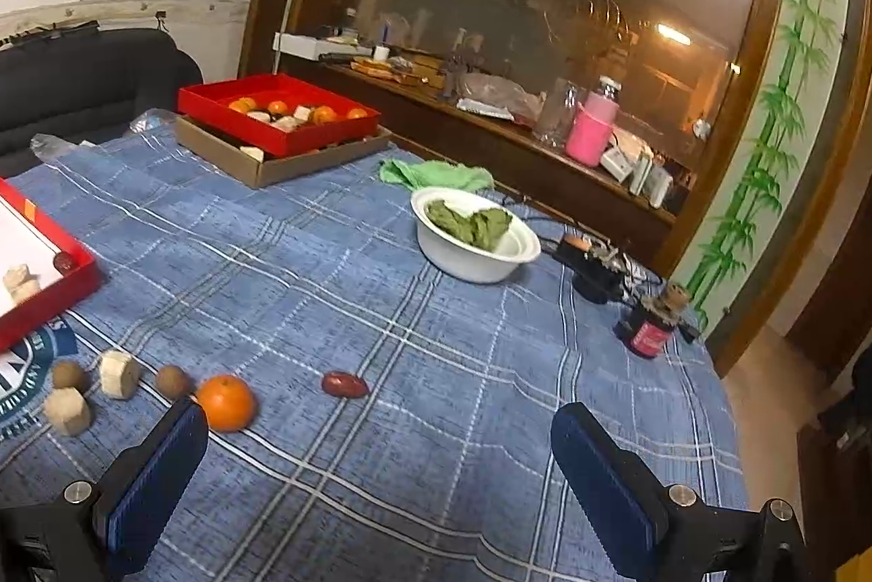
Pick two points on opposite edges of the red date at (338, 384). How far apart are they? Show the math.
True size ≈ 3.3 cm
Endpoints: (320, 383), (369, 387)
Size in the image = sqrt((369 - 320)^2 + (387 - 383)^2) = 49 px
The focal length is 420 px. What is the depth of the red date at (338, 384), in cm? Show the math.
Depth = focal length * true size / size in the image = 420 * 3.3 / 49 = 28.3 cm
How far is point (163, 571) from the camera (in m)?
0.149
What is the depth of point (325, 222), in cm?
45.5
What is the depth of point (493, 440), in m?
0.270
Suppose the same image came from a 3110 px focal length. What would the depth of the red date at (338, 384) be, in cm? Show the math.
Depth = focal length * true size / size in the image = 3110 * 3.3 / 49 = 209.4 cm
